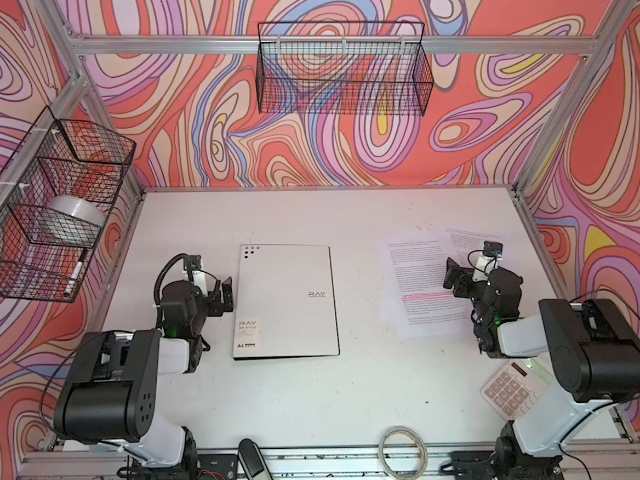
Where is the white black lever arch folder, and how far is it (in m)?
(285, 300), 0.996 m
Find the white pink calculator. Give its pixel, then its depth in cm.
(520, 382), 83.9 cm
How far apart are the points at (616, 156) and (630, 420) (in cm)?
57.0
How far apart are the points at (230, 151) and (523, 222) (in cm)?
88.1
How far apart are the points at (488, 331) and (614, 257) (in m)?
0.38
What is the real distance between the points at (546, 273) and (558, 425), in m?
0.57
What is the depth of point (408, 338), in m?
0.93
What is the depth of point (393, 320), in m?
0.95
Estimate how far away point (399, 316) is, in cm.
96.1
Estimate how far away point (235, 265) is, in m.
1.05
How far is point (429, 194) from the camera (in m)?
1.27
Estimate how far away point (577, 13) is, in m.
0.90
